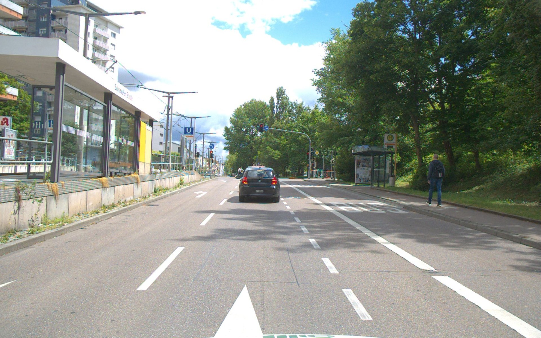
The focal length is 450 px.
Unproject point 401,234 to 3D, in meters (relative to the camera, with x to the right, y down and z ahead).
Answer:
(2.92, 1.50, 10.53)

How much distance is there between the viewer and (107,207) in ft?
45.3

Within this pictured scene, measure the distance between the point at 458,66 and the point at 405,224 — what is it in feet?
64.7

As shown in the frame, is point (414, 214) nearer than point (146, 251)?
No

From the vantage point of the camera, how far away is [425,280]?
20.8 feet

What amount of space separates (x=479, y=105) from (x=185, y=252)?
24280 mm

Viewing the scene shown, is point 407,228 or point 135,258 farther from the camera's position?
point 407,228

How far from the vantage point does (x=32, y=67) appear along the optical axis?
11183 millimetres

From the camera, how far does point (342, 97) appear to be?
39.3 metres

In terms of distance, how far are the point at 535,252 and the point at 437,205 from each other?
8.73m

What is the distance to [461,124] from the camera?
2908 cm

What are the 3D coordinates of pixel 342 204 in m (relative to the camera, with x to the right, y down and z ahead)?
(2.79, 1.48, 18.72)

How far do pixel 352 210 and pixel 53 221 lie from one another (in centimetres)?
976

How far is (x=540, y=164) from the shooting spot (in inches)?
913

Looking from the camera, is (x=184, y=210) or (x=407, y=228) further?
(x=184, y=210)

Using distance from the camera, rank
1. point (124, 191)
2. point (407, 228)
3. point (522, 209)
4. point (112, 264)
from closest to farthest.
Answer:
point (112, 264)
point (407, 228)
point (522, 209)
point (124, 191)

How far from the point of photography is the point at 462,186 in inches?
1080

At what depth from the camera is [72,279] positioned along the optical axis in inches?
238

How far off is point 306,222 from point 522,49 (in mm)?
8786

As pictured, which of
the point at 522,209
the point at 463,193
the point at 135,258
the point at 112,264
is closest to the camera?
the point at 112,264

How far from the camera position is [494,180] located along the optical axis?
83.9 feet

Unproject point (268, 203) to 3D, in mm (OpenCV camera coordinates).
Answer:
(-240, 1439, 18346)

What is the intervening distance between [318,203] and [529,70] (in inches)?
360
